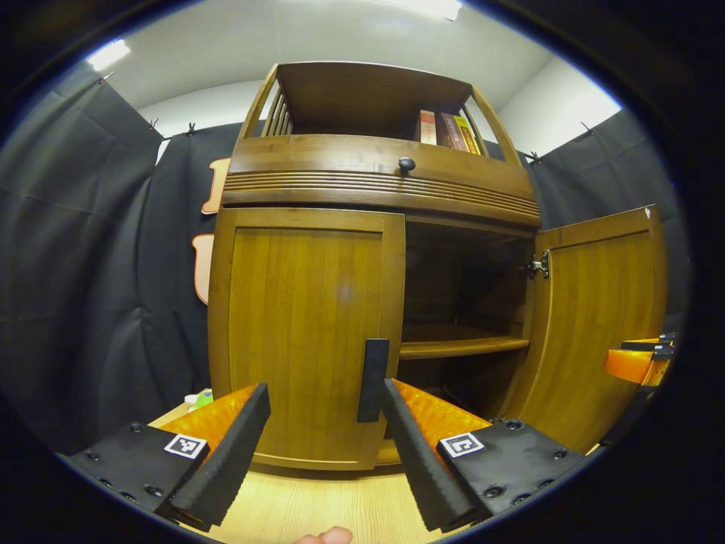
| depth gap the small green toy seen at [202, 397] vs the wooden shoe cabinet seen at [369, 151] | 14 cm. |
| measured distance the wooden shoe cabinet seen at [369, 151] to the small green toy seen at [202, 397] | 80 cm. |
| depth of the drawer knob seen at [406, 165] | 34 cm. |
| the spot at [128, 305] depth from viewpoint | 57 cm. |
